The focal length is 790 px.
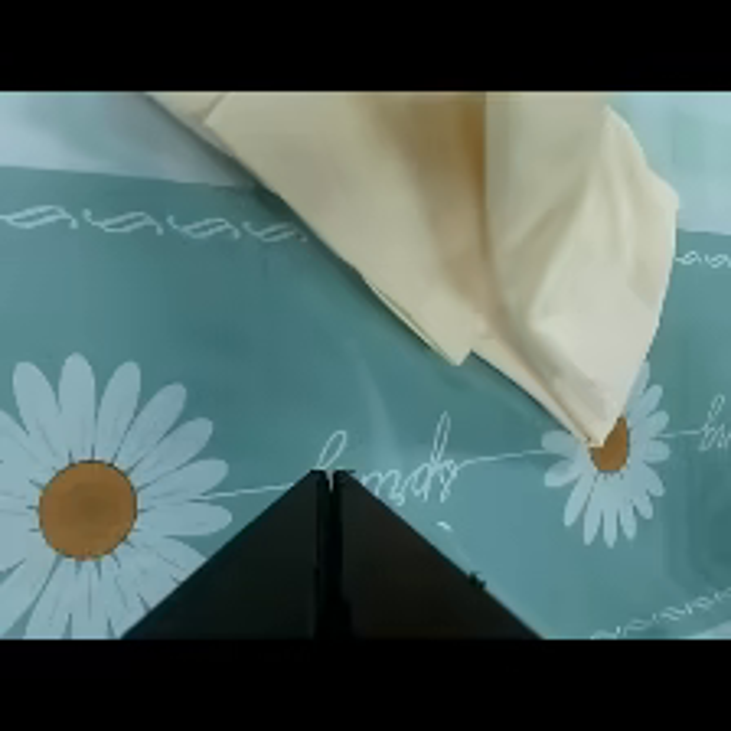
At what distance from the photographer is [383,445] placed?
0.38 m

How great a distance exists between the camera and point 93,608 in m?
0.30

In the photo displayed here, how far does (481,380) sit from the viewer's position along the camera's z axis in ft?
1.39

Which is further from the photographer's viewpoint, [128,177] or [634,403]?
[634,403]

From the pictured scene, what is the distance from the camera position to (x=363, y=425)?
1.239ft

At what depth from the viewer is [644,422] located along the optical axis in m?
0.50

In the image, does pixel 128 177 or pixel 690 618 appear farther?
pixel 690 618

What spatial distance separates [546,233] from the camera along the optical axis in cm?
43.3

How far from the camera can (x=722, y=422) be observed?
545 mm

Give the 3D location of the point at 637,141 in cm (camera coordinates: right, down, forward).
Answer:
(19.2, -15.3, 50.8)

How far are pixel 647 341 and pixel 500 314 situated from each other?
0.11 m

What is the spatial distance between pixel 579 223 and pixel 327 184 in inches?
6.28

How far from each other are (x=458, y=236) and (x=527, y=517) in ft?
0.52

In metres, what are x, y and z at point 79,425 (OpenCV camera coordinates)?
(-0.101, 0.019, 0.304)

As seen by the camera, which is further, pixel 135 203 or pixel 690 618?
pixel 690 618

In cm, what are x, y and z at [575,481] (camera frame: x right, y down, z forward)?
(13.8, 6.1, 45.9)

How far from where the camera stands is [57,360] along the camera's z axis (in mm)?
301

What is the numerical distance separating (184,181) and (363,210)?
0.295ft

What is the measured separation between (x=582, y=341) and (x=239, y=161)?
0.22 metres

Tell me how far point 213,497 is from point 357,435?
78 mm

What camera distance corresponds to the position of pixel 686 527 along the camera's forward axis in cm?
51.8
